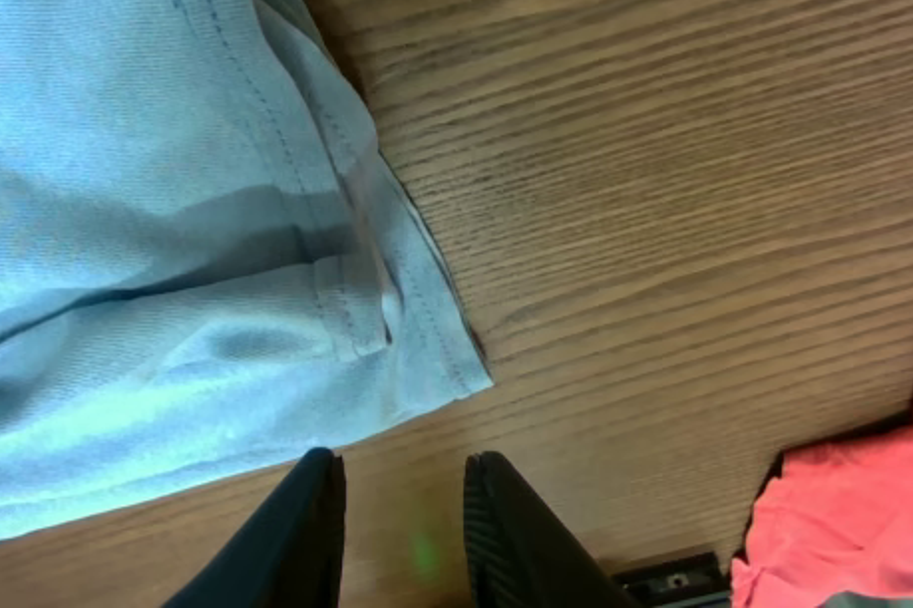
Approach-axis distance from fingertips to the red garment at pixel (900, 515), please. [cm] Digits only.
15.7
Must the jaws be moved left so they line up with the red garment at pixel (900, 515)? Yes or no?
No.
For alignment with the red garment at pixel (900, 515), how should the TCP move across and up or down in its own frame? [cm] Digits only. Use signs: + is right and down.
[23.9, 17.4]
